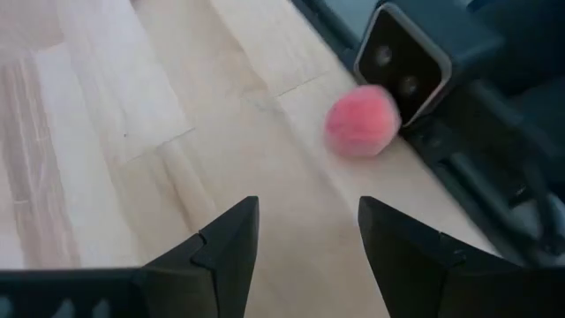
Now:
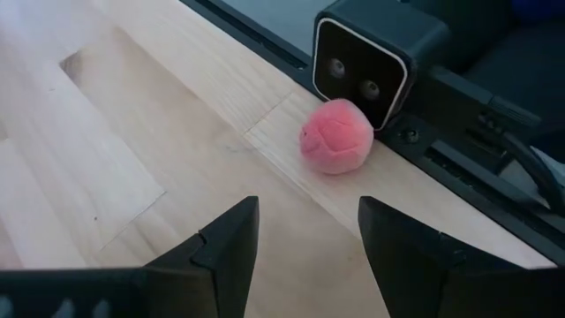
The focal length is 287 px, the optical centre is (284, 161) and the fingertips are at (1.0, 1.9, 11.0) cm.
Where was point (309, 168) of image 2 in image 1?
[329, 144]
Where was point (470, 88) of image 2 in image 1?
[503, 110]
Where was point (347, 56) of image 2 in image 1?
[396, 47]
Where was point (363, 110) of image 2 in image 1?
[395, 103]
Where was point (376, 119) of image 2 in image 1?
[405, 115]
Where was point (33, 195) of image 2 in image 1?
[75, 98]
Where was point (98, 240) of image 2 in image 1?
[124, 155]
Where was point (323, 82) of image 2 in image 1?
[366, 66]
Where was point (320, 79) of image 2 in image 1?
[364, 62]
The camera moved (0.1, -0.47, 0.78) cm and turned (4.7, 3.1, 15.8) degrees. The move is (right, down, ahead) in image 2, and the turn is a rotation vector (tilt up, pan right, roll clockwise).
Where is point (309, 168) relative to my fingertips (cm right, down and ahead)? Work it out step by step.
In image 1: (329, 144)
Lens distortion: small
With the camera's turn undone = (329, 144) rotated by (-4.7, -3.1, -15.8) degrees = (310, 158)
Shift in y = 158 − 168 = -10 px
Pixels from centre = 158 − 161 = -3 px
Depth = (focal length × move down − pixels from centre × move ahead) ÷ shift = (287 × (-0.47) − (-3) × 0.78) ÷ (-10) = (-134.89 − (-2.34)) ÷ (-10) = -132.55 ÷ (-10) = 13.3 cm
Right of the camera = (x − centre x) × depth ÷ focal length = (309 − 284) × 13.3 ÷ 287 = 1.2 cm
Down from the camera = (y − centre y) × depth ÷ focal length = (168 − 161) × 13.3 ÷ 287 = 0.3 cm
From the fingertips = (right, down, depth) − fingertips = (1.2, 0.3, 13.3) − (1.0, 1.9, 11.0) = (0.2, -1.6, 2.3) cm
Between the fingers? no
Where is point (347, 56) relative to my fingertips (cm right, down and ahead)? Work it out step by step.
In image 1: (396, 47)
Lens distortion: small
With the camera's turn undone = (396, 47) rotated by (-4.7, -3.1, -15.8) degrees = (345, 52)
Shift in y = 52 − 56 = -4 px, too small to triangulate
Estimated depth ≈ 11.4 cm
Right of the camera = (x − centre x) × depth ÷ focal length = (347 − 284) × 11.4 ÷ 287 = 2.5 cm
Down from the camera = (y − centre y) × depth ÷ focal length = (56 − 161) × 11.4 ÷ 287 = -4.2 cm
From the fingertips = (right, down, depth) − fingertips = (2.5, -4.2, 11.4) − (1.0, 1.9, 11.0) = (1.5, -6.1, 0.4) cm
Between the fingers? no
